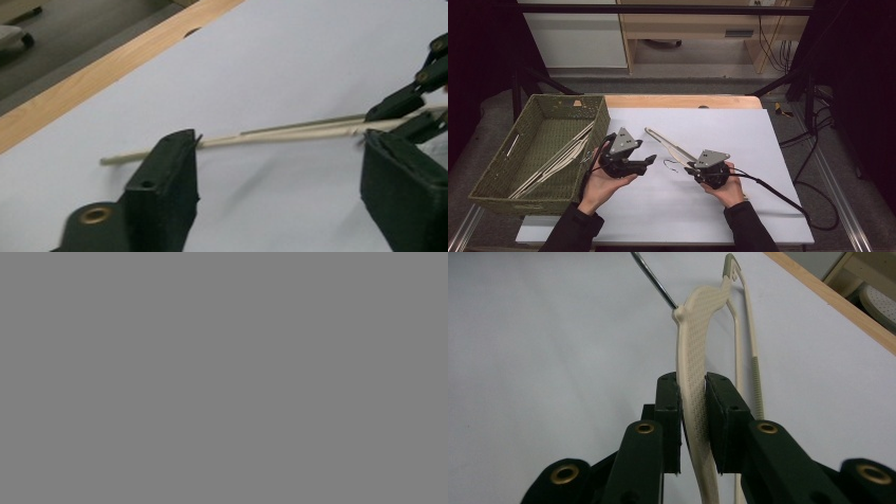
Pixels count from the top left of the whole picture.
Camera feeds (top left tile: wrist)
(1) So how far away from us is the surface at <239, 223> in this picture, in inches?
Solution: about 10.7 inches
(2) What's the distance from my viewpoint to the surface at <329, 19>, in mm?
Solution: about 446 millimetres
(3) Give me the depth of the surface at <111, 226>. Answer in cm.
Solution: about 6.7 centimetres
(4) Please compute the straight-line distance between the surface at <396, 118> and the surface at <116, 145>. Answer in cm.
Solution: about 27.1 centimetres
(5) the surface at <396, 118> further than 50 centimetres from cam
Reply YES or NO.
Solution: NO
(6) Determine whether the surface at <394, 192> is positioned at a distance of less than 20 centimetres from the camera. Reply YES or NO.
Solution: YES
